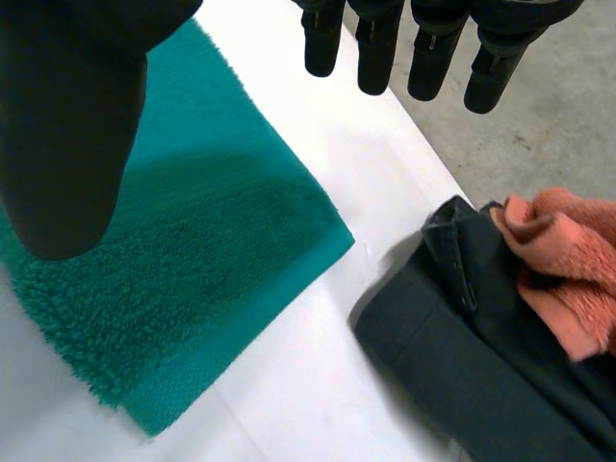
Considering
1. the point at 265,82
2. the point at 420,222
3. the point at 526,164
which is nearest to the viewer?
the point at 265,82

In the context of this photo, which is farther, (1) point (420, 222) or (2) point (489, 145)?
(2) point (489, 145)

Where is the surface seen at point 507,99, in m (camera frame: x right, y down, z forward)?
(0.291, -0.184, 0.539)

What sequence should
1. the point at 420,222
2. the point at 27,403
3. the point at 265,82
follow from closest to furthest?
the point at 27,403 < the point at 265,82 < the point at 420,222

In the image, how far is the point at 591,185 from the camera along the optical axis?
1.730 ft

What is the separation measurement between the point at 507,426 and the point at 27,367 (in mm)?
228

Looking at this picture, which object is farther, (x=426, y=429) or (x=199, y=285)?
(x=426, y=429)

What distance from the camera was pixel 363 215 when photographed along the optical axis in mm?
331

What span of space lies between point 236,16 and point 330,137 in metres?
0.140

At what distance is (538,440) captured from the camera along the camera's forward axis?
20.3 cm

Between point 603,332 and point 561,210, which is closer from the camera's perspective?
point 603,332

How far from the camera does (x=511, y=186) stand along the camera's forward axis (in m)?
0.576

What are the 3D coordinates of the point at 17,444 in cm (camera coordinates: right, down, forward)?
(-8.8, 6.6, 11.6)

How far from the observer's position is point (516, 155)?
1.831ft

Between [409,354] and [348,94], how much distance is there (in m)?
0.331

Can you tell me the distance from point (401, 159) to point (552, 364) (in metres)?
0.306

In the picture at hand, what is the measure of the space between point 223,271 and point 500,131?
517 millimetres

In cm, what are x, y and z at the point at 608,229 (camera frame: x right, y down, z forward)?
(16.4, 0.1, 20.2)

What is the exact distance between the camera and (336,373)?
0.717 feet

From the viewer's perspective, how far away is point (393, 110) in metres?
0.562

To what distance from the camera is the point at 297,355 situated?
20.6 centimetres

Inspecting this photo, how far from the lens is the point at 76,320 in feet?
0.463

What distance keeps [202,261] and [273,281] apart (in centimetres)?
4.4
